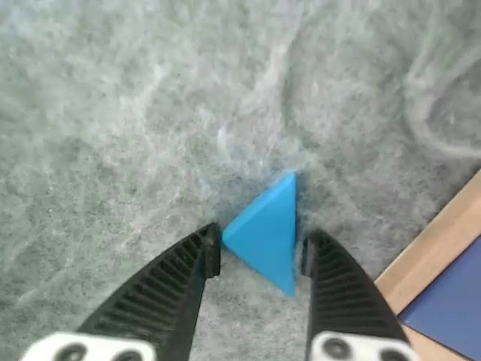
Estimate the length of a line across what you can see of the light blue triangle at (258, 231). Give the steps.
True size ~ 2.5 cm
Edge pixels: (223, 230), (296, 234)
Size in the image = sqrt((296 - 223)**2 + (234 - 230)**2) = 73 px
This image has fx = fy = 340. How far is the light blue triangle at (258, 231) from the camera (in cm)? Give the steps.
Distance from the camera = focal length * true size / size in the image = 340 * 2.5 / 73 = 11.6 cm
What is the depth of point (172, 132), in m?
0.110
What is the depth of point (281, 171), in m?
0.112
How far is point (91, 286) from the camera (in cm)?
13.1
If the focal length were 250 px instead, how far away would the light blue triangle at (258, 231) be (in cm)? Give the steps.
Distance from the camera = focal length * true size / size in the image = 250 * 2.5 / 73 = 8.6 cm
